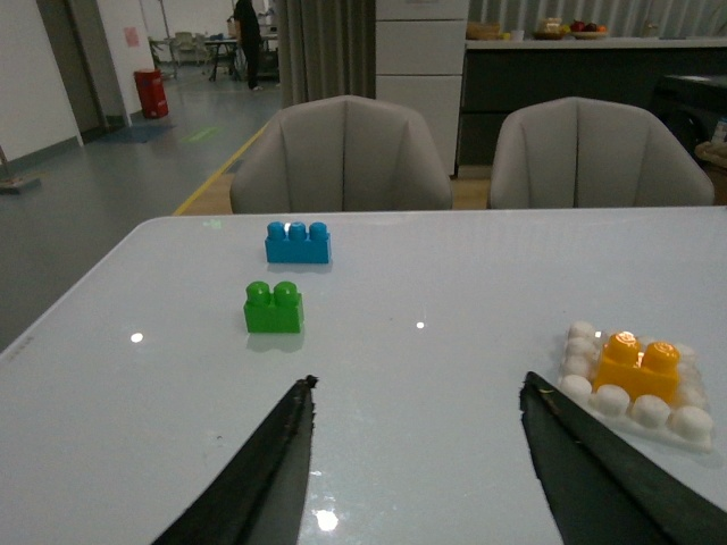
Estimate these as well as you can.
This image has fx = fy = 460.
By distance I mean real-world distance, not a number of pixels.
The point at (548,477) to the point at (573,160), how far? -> approximately 110.6 centimetres
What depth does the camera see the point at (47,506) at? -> approximately 36.3 centimetres
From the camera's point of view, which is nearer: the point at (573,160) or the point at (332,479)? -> the point at (332,479)
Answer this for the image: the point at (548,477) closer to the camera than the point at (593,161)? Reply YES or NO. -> YES
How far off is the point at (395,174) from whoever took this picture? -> approximately 102.9 centimetres
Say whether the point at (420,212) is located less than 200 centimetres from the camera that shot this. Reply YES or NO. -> YES
